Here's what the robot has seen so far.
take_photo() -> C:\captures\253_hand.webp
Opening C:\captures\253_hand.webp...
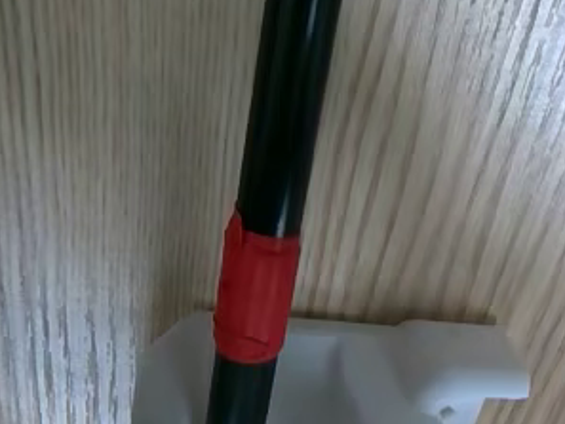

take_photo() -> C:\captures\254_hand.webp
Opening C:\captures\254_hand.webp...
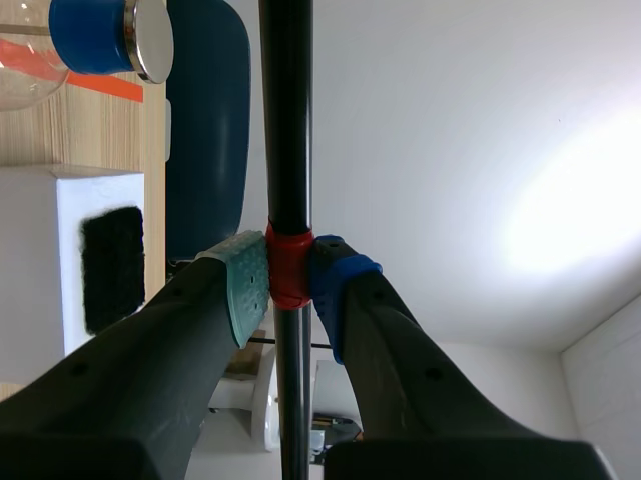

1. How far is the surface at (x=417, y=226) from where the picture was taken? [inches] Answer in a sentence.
It's 70.8 inches away.
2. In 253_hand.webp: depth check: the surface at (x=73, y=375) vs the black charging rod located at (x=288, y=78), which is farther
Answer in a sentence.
The surface at (x=73, y=375) sits farther back.
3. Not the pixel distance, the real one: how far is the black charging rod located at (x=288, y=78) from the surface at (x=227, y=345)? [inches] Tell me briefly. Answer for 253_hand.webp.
approx 1.9 inches
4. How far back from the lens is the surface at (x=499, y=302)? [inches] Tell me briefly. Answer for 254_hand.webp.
Estimated at 87.1 inches.
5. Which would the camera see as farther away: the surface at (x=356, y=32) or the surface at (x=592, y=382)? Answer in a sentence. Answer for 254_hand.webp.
The surface at (x=592, y=382), it's more distant.
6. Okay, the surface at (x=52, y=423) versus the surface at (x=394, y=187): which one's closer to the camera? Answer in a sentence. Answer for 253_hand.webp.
That's the surface at (x=394, y=187).
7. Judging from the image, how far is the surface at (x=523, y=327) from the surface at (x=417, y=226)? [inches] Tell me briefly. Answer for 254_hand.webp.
Best guess: 46.3 inches.
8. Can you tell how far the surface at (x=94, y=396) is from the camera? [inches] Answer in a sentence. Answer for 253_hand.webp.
Its depth is about 7.0 inches.
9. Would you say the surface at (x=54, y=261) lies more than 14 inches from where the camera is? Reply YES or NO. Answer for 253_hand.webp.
NO
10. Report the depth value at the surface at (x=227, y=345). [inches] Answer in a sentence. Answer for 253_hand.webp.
The camera is 5.3 inches from the surface at (x=227, y=345).
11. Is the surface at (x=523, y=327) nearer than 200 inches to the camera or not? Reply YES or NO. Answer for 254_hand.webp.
YES
